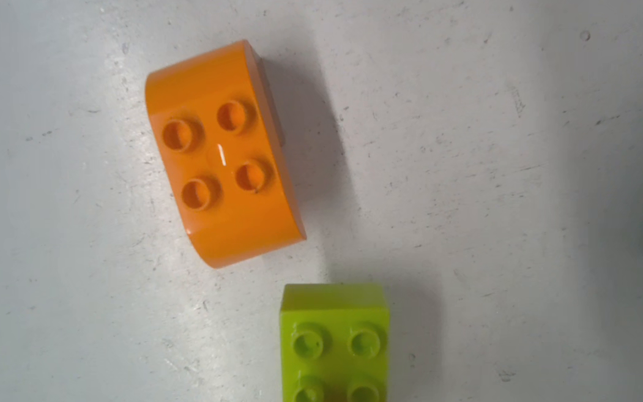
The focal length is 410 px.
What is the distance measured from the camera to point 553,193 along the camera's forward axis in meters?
0.155

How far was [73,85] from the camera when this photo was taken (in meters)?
0.152

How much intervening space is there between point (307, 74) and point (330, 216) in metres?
0.050

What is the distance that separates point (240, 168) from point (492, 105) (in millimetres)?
96

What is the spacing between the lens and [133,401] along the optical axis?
0.162 m

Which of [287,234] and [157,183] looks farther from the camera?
[157,183]

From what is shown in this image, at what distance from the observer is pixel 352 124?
0.501 feet

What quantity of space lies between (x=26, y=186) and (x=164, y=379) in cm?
8.9

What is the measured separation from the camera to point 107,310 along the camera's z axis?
15.9 cm

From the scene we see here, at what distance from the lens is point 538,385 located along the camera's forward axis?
0.161 metres

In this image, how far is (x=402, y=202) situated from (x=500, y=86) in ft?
0.173

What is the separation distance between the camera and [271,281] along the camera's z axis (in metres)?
0.158

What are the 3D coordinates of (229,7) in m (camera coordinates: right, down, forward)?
(-0.034, -0.066, 0.149)

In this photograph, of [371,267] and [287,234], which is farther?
[371,267]

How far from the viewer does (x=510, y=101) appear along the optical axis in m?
0.152

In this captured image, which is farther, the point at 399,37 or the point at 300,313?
the point at 399,37

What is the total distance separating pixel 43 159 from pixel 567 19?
201 millimetres

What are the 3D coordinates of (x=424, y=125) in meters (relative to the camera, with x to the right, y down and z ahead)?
(0.038, -0.026, 0.153)

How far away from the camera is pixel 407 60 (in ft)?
0.495

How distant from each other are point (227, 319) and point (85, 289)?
0.189 ft

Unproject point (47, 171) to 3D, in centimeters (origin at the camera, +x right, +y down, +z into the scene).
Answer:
(-10.6, -1.0, 15.5)
